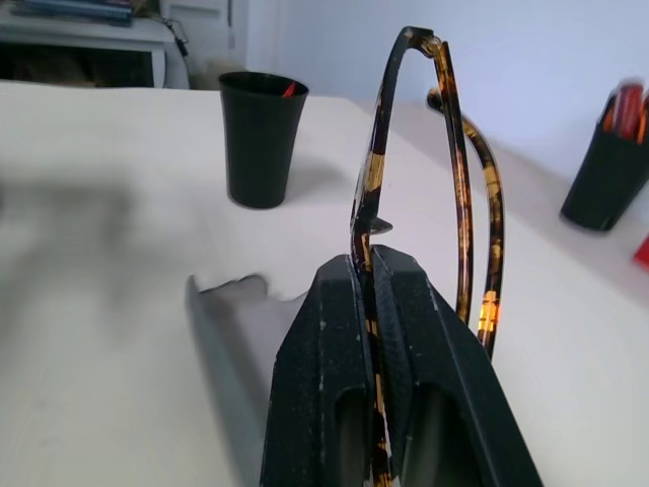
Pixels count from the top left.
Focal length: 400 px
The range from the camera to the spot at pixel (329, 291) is 0.074m.
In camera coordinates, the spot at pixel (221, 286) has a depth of 0.300m.
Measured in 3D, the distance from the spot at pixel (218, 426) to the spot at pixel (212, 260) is 0.146m.
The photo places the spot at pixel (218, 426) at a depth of 0.210m.
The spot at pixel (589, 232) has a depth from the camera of 0.478m.
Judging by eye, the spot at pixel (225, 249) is 0.341m from the camera.
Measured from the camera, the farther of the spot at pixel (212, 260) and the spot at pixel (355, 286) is the spot at pixel (212, 260).
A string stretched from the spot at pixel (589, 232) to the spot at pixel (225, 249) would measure 0.427m.
